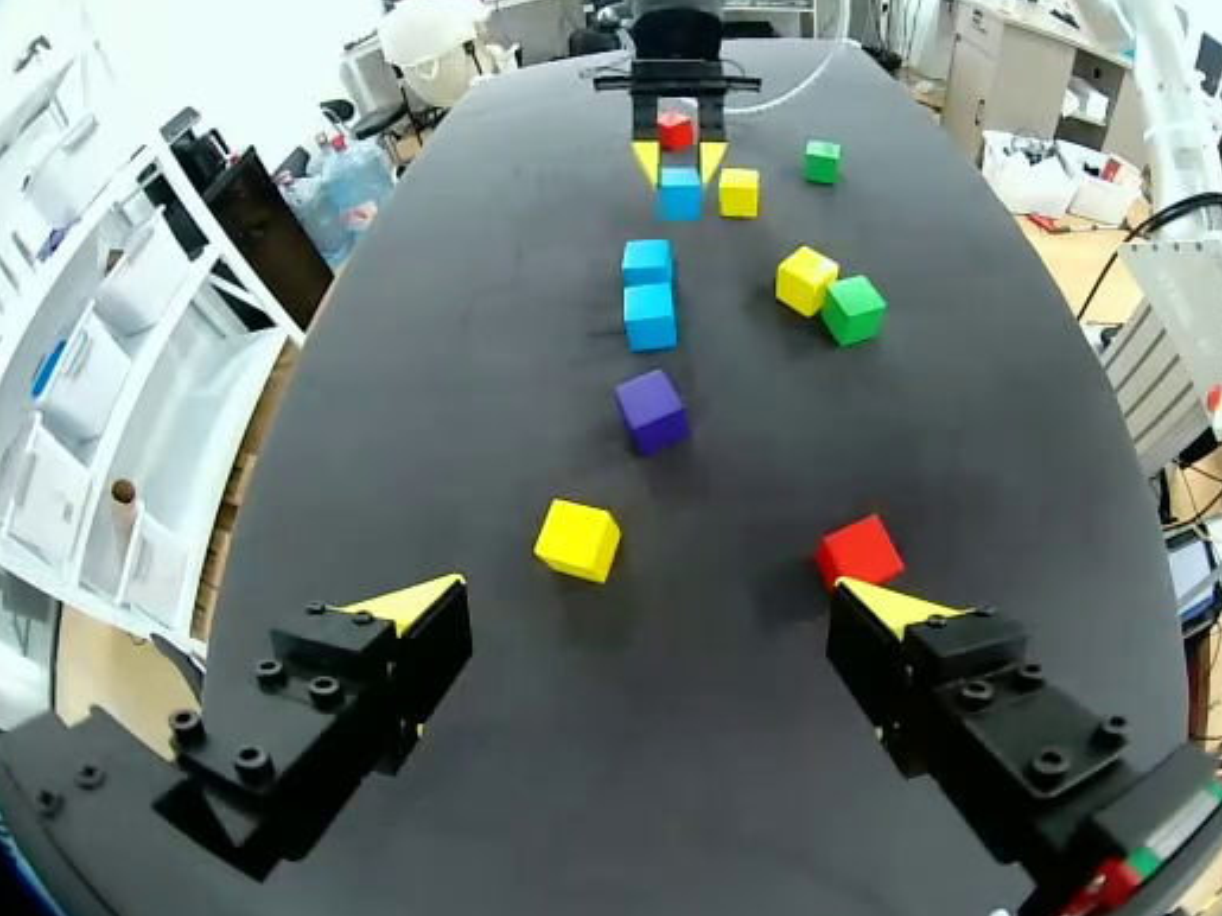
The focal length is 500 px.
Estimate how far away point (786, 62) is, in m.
0.601
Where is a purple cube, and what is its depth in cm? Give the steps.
Position in the image: (653, 409)
Endpoints: (639, 376), (666, 444)
Span in the image = sqrt((666 - 639)**2 + (444 - 376)**2) = 73 px
True span ~ 4.0 cm
Depth = focal length * true span / span in the image = 500 * 4.0 / 73 = 27.4 cm
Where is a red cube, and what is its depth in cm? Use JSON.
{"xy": [857, 551], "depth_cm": 20.8}
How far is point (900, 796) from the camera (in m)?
0.159
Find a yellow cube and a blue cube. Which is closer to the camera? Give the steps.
Yellow cube: pixel (580, 535), depth ~ 23.1 cm
Blue cube: pixel (648, 302), depth ~ 30.9 cm
Depths: 23.1 < 30.9
Closer to the camera: yellow cube
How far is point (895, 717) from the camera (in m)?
0.068
